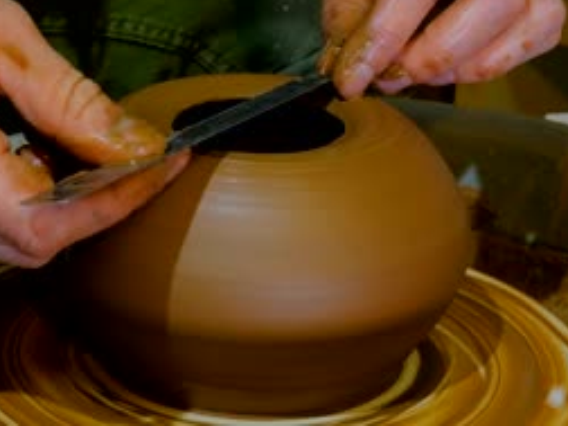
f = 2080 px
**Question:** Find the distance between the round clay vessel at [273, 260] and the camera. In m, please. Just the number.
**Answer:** 0.832

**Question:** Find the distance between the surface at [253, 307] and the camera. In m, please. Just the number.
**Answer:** 0.830

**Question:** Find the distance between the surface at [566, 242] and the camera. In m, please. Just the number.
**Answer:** 1.061

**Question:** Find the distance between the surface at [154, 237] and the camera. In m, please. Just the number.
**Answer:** 0.840

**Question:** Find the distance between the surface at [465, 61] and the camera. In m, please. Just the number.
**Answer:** 0.917

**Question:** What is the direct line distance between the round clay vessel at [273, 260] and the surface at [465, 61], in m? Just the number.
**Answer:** 0.148

